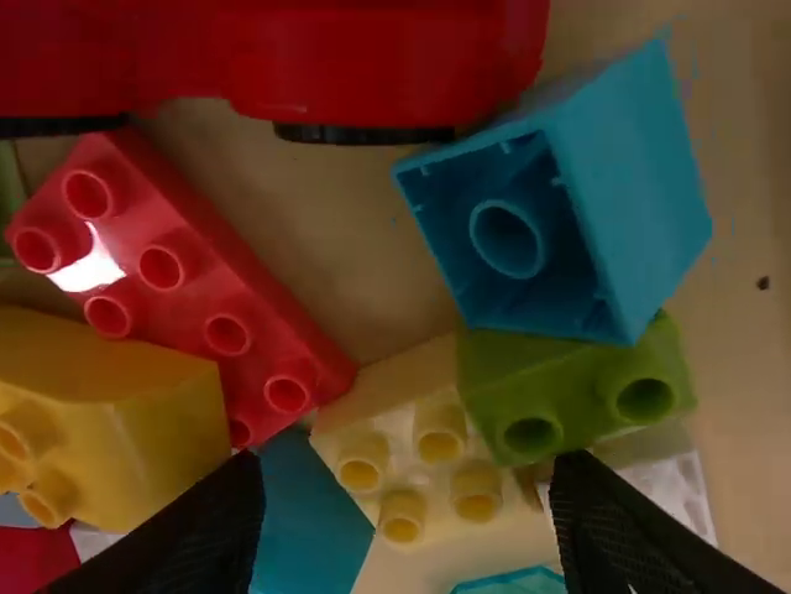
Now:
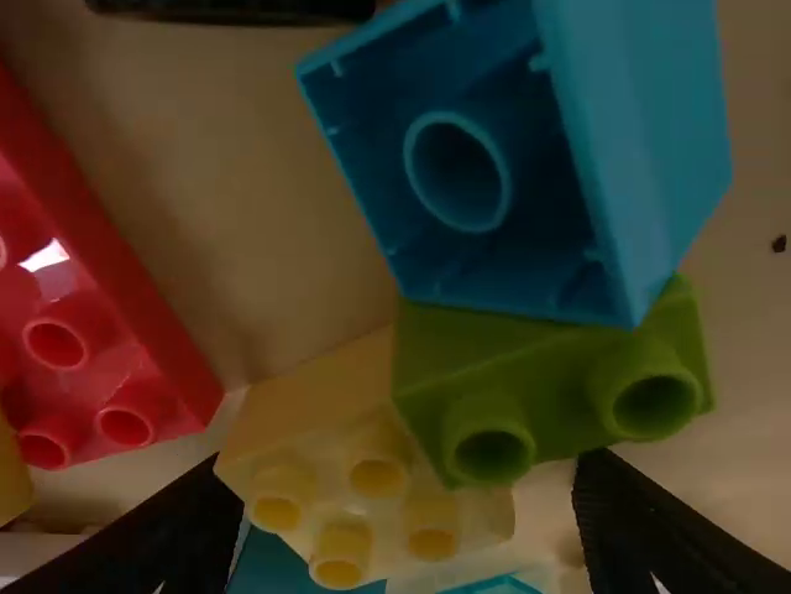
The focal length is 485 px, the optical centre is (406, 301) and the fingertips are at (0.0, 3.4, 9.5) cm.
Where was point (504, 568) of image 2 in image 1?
[535, 560]
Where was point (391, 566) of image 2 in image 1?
[442, 526]
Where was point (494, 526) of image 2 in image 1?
[528, 498]
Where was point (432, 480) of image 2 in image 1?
[484, 453]
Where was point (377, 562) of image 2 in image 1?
[431, 524]
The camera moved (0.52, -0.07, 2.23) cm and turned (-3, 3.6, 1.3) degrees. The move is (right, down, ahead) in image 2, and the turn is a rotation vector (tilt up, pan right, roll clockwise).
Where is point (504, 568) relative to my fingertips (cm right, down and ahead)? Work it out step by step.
In image 1: (535, 560)
Lens distortion: small
Corrected for the turn = (535, 560) rotated by (3, -3.6, -1.3) degrees = (505, 522)
Parallax in y = 522 - 568 = -46 px
Pixels from centre = 522 - 301 = 221 px
Depth = (focal length * move down - pixels from centre * move ahead) / parallax = (485 * (-0.07) - 221 * 2.23) / (-46) = (-33.95 - 492.83) / (-46) = -526.78 / (-46) = 11.5 cm
Right of the camera = (x - centre x) * depth / focal length = (504 - 406) * 11.5 / 485 = 2.3 cm
Down from the camera = (y - centre y) * depth / focal length = (568 - 301) * 11.5 / 485 = 6.3 cm
From the fingertips = (right, down, depth) - fingertips = (2.3, 6.3, 11.5) - (0.0, 3.4, 9.5) = (2.3, 2.9, 2.0) cm
Between the fingers? no
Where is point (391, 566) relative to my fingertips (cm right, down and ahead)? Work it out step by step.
In image 1: (442, 526)
Lens distortion: small
Corrected for the turn = (442, 526) rotated by (3, -3.6, -1.3) degrees = (416, 495)
Parallax in y = 495 - 566 = -71 px
Pixels from centre = 495 - 301 = 194 px
Depth = (focal length * move down - pixels from centre * move ahead) / parallax = (485 * (-0.07) - 194 * 2.23) / (-71) = (-33.95 - 432.62) / (-71) = -466.57 / (-71) = 6.6 cm
Right of the camera = (x - centre x) * depth / focal length = (391 - 406) * 6.6 / 485 = -0.2 cm
Down from the camera = (y - centre y) * depth / focal length = (566 - 301) * 6.6 / 485 = 3.6 cm
From the fingertips = (right, down, depth) - fingertips = (-0.2, 3.6, 6.6) - (0.0, 3.4, 9.5) = (-0.2, 0.2, -2.9) cm
Between the fingers? maybe
